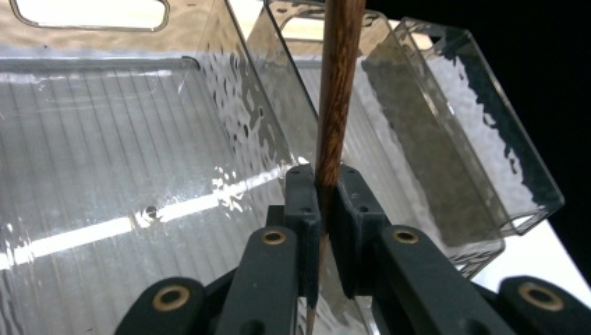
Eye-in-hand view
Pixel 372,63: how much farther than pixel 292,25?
8.0 cm
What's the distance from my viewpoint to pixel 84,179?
19.5 cm
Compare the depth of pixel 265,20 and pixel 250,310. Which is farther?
Pixel 265,20
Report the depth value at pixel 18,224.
17.1 cm
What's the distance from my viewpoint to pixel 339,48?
6.5 cm
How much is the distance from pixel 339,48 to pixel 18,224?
20.7 cm
